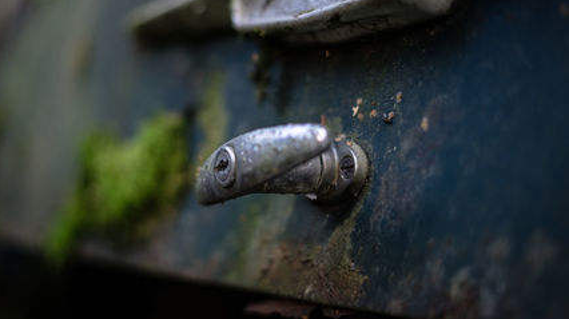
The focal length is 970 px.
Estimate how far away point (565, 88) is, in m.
0.395
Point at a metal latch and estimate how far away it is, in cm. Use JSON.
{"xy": [285, 166], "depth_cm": 42.1}
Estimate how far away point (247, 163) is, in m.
0.426
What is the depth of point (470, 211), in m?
0.419
